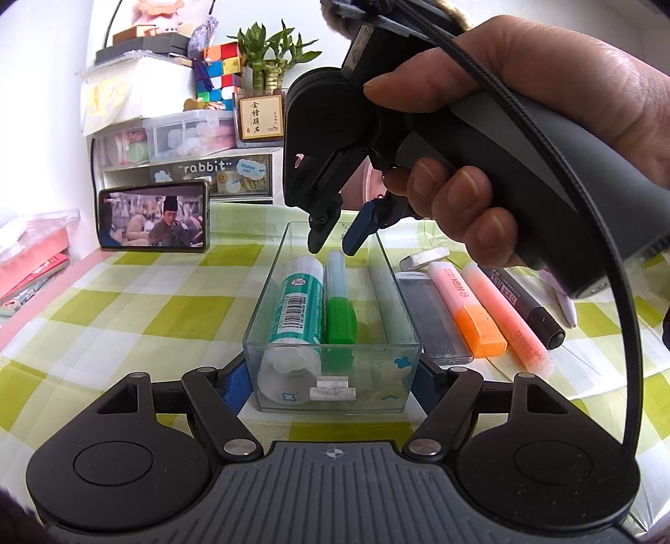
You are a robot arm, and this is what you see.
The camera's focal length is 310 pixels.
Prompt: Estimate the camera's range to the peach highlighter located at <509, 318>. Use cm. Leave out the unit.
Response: 18.4

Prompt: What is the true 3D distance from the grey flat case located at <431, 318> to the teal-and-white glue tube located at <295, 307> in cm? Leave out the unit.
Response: 10.3

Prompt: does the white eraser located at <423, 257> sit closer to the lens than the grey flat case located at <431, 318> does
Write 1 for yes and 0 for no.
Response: 0

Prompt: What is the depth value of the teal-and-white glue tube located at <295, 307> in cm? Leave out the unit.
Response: 15.5

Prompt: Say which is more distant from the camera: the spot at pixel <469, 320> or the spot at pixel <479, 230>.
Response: spot at pixel <469, 320>

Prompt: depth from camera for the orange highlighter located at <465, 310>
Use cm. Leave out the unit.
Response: 20.4

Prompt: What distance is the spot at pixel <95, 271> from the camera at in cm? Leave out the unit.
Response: 26.1

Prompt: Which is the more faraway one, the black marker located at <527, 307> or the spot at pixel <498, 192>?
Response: black marker located at <527, 307>

